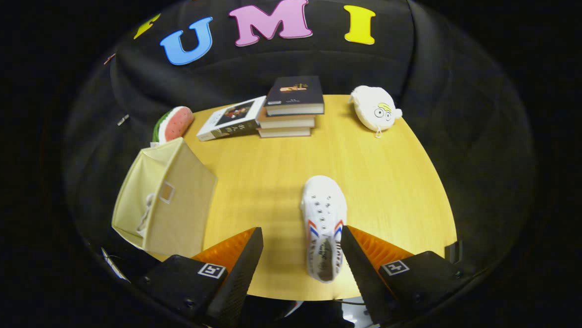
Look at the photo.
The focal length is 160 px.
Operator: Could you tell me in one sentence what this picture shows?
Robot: A two-fingered gripper points at a white shoe on a wooden table that also holds books, a beige box, a watermelon-like item and a round white item with a face, with colourful letters on a dark cloth behind.
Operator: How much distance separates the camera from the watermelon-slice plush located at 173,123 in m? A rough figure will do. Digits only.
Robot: 0.52
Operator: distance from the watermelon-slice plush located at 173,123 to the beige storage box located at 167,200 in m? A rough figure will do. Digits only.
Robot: 0.46
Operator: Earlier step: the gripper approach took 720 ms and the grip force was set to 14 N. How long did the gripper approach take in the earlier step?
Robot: It took 720 ms.
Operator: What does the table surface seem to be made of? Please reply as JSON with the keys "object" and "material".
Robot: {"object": "table surface", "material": "wood or wood-look laminate"}
